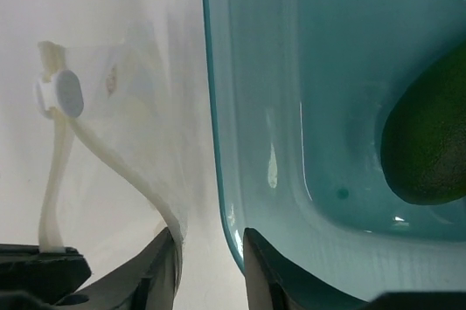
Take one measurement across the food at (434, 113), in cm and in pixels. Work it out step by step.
Real size ≈ 7.6 cm
Endpoints: (434, 62), (434, 204)
Size in pixels = 204 − 62 = 142 px
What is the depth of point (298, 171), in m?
0.251
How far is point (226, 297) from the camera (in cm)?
30.2
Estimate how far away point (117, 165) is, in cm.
30.6
